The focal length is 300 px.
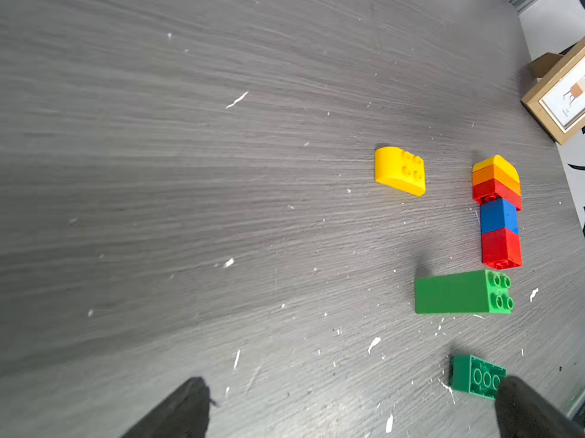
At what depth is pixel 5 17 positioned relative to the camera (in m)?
0.19

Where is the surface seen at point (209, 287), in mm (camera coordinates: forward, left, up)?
(200, 49, -40)

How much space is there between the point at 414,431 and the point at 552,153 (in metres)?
0.60

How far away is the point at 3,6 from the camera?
19.4 centimetres

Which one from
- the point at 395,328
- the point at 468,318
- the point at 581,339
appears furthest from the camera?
the point at 581,339

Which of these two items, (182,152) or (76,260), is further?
(182,152)

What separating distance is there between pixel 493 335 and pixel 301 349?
0.813 ft

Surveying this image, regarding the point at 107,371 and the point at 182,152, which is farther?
the point at 182,152

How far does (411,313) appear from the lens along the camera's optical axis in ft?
0.87

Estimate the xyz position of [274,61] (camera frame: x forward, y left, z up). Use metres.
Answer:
(0.267, 0.012, 0.125)

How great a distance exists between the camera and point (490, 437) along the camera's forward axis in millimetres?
271

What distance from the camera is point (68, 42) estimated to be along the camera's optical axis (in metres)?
0.20

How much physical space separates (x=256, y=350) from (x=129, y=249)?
3.67 inches

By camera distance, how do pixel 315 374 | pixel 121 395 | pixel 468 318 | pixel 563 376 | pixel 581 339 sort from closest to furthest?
1. pixel 121 395
2. pixel 315 374
3. pixel 468 318
4. pixel 563 376
5. pixel 581 339

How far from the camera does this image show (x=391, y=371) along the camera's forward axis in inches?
9.46

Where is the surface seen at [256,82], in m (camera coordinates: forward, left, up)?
(0.253, 0.026, 0.102)

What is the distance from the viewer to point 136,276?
0.19m

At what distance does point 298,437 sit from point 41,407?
0.13 meters

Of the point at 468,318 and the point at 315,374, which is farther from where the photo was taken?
the point at 468,318

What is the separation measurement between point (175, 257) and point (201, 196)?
4.0 centimetres

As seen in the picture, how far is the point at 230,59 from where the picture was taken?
0.25 metres

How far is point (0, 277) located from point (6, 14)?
13.2 centimetres

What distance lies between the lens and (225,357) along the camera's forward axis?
0.19 m
